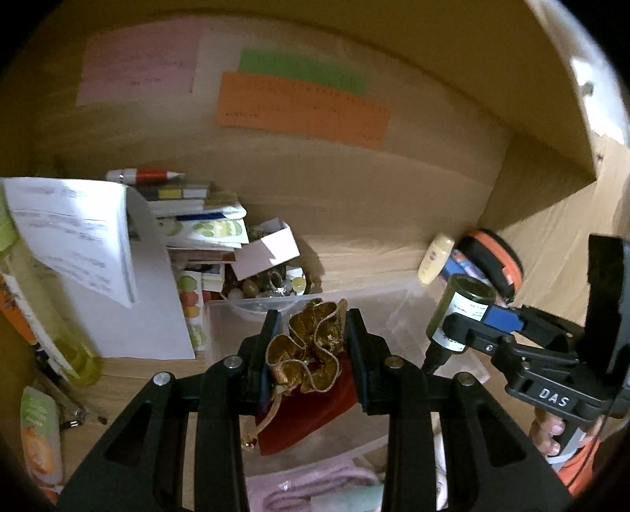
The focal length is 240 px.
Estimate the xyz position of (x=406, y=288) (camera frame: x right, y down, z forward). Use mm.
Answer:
(120, 44, 298)

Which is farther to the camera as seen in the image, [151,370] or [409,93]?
[409,93]

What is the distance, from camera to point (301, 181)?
0.29m

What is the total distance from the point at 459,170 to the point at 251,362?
1.415 ft

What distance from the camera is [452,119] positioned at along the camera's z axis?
288mm

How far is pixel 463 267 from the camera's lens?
15.12 inches

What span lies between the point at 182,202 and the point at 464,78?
34.0cm

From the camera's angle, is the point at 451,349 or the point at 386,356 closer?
the point at 386,356

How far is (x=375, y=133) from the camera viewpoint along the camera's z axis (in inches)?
10.83

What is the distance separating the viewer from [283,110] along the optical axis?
22.8 cm

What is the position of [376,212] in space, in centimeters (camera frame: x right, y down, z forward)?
(9.3, -6.3, 35.3)

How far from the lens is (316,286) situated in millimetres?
372

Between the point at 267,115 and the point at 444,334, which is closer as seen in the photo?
the point at 444,334

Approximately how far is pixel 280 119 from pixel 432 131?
8.72 inches

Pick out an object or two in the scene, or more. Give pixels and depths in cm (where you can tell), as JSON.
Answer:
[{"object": "small white box", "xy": [268, 252], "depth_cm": 24.4}, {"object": "clear plastic bin", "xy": [398, 299]}, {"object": "yellow-green bottle", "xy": [47, 307]}]

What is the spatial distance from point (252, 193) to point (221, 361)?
0.23m

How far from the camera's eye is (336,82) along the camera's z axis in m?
0.22

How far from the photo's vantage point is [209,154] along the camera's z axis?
231 mm
